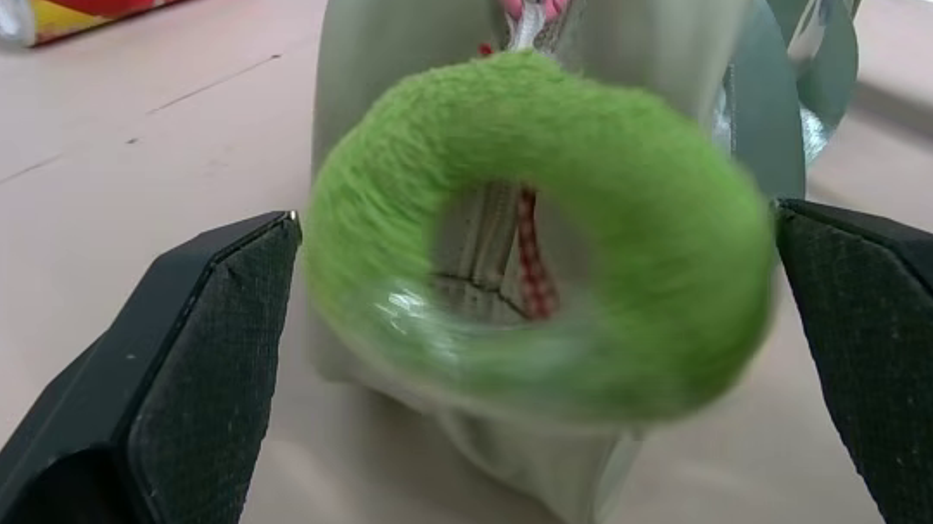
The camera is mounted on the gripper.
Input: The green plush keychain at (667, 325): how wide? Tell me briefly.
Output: 6.6 cm wide.
